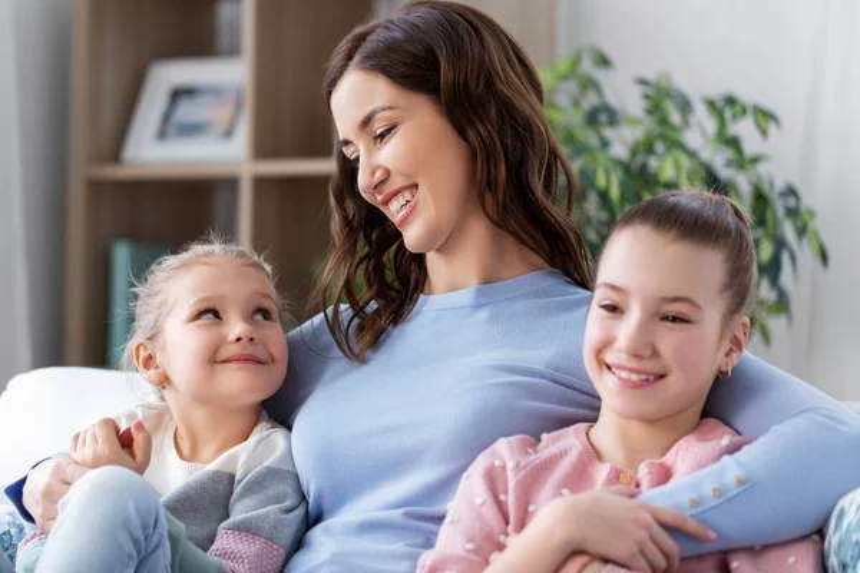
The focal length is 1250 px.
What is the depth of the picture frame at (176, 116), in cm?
340.8
